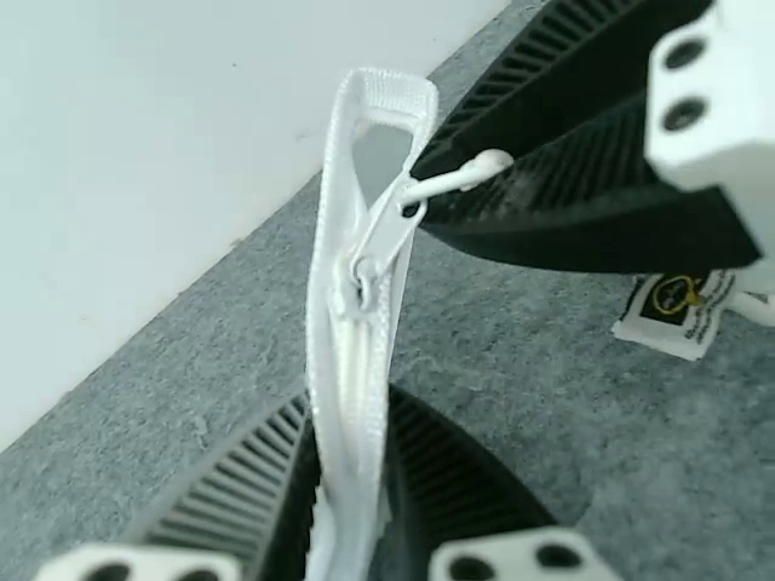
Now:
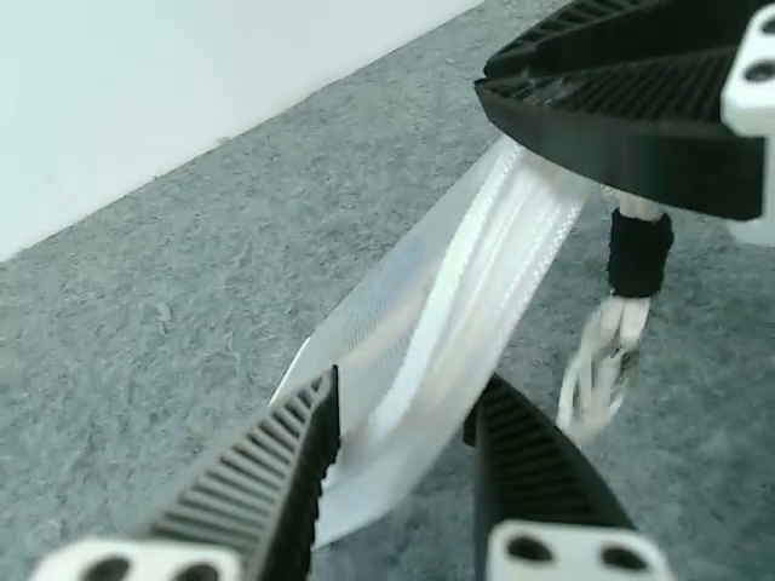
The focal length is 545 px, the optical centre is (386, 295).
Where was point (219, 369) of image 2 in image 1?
hidden
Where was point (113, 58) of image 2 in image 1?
[118, 192]
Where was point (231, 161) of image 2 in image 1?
[246, 260]
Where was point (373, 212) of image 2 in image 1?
hidden
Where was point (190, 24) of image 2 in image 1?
[184, 144]
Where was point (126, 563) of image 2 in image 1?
on the gripper
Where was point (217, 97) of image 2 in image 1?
[223, 203]
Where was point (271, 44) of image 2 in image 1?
[264, 142]
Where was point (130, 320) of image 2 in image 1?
[170, 441]
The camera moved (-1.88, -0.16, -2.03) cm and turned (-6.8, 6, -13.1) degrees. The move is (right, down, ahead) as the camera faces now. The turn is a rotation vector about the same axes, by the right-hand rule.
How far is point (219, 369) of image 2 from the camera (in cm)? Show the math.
In image 1: hidden, so can't triangulate
Estimated depth ≈ 32.7 cm
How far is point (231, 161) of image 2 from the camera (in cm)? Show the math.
In image 1: (246, 260)
Lens distortion: small
With the camera's turn undone = (246, 260) rotated by (6.8, -6, 13.1) degrees = (200, 153)
Parallax in x = 200 − 231 = -31 px
Pixels from centre = 200 − 386 = -186 px
Depth = (focal length × move right − pixels from centre × move ahead) ÷ parallax = (545 × (-1.88) − (-186) × (-2.03)) ÷ (-31) = (-1024.6 − 377.58) ÷ (-31) = -1402.18 ÷ (-31) = 45.2 cm
